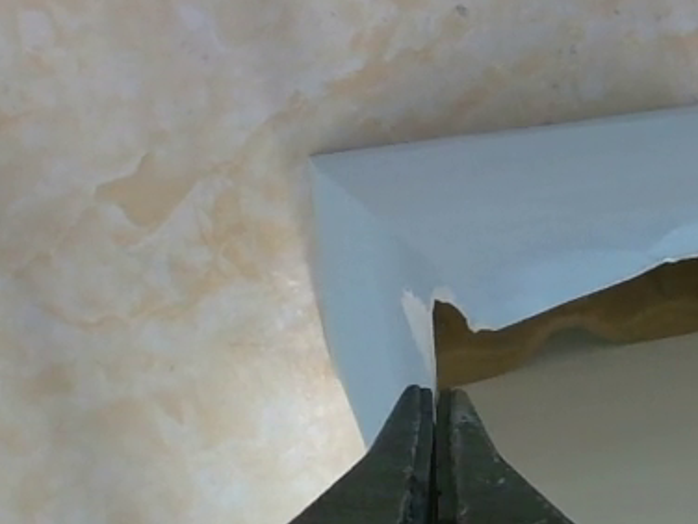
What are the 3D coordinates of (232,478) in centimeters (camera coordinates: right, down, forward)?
(-5.7, 10.8, 40.2)

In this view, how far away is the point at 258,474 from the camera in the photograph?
15.85 inches

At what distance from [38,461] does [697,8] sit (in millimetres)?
387

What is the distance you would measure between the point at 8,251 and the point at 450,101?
0.690 ft

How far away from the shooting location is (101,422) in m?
0.389

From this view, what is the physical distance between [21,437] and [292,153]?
0.182 meters

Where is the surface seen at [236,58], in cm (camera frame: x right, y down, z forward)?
(-4.8, -9.0, 36.8)

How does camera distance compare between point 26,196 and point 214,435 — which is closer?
point 26,196

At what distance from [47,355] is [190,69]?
0.145m

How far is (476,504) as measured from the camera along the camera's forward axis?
8.8 centimetres

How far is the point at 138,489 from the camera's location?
1.301 feet

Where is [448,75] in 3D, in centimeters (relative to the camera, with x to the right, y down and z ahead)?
(4.8, -8.8, 38.0)

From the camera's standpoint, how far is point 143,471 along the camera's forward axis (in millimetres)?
395

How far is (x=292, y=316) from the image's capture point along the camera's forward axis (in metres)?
0.391

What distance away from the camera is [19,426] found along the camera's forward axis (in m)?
0.385

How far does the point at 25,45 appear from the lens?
358 millimetres

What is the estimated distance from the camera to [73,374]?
0.384m

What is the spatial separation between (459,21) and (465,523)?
328mm

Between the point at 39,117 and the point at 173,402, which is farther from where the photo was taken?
the point at 173,402

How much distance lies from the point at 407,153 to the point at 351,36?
0.063 meters
